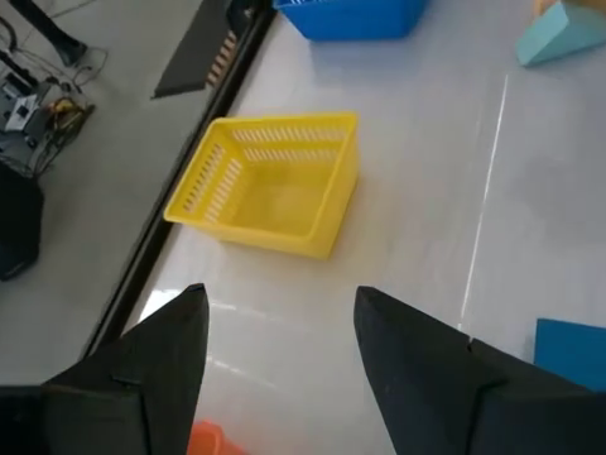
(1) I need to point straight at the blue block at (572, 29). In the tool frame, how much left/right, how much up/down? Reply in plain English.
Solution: The in-plane displacement from the gripper axis to the blue block at (572, 29) amounts to 8.5 inches right and 3.6 inches up.
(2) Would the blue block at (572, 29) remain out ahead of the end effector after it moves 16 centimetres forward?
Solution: yes
